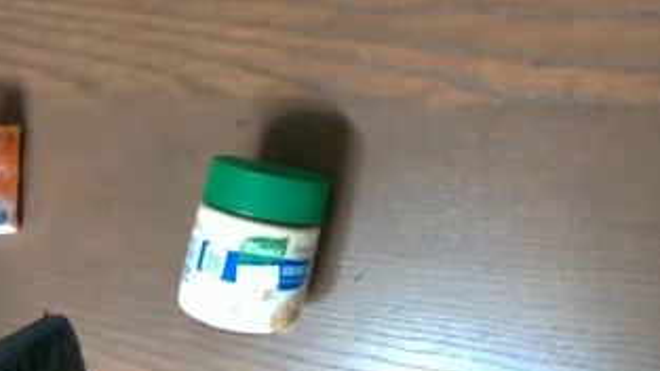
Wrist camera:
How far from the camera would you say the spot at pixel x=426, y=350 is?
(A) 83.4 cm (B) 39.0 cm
(B) 39.0 cm
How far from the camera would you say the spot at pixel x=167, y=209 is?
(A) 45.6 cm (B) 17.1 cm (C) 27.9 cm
(A) 45.6 cm
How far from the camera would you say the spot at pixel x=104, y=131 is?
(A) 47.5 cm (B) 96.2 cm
(A) 47.5 cm
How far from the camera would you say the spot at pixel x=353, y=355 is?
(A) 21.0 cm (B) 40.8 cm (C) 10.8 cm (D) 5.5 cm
(B) 40.8 cm
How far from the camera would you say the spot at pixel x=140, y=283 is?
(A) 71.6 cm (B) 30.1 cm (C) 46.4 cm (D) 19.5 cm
(C) 46.4 cm
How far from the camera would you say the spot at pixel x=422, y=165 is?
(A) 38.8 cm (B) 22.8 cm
(A) 38.8 cm
